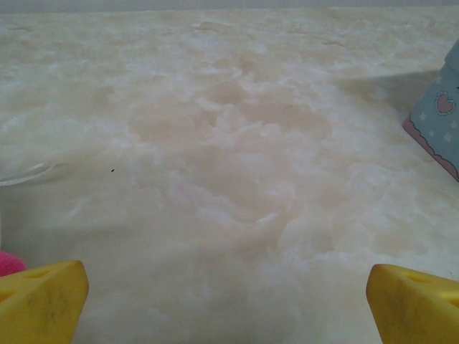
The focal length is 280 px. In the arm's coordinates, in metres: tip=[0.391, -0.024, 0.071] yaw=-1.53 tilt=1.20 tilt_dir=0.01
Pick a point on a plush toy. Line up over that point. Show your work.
Plush toy: pixel (15, 263)
Where the gripper would land: (216, 325)
Error right in the picture ≈ -0.103 m
Error up in the picture ≈ 0.024 m
Picture right, in the arm's axes = (cos(yaw), sin(yaw)) = (cos(-1.53), sin(-1.53)) = (0.041, -0.999)
Picture up, in the arm's axes = (-sin(yaw), cos(yaw)) = (0.999, 0.041)
Move = error right × picture right + error up × picture up = -0.103 × (0.041, -0.999) + 0.024 × (0.999, 0.041) = (0.020, 0.104) m
Target = tip + move = (0.391, -0.024) + (0.020, 0.104) = (0.411, 0.080) m
Distance to move = √(0.020² + 0.104²) = 0.106 m
Lined up already (within 0.02 m)? 0.106 ≥ 0.02, so no
